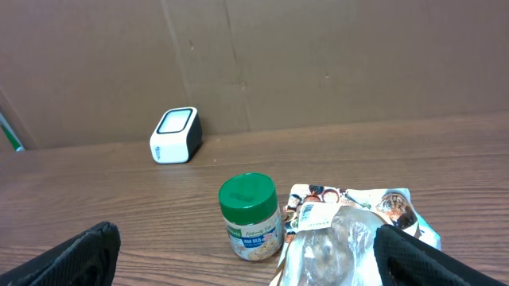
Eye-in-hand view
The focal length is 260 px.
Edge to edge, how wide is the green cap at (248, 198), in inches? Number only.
2.4

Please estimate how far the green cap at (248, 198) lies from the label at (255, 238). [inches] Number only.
1.8

